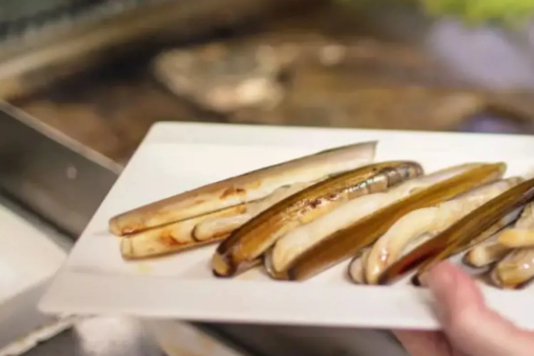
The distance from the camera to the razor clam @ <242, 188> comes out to 0.46 metres.
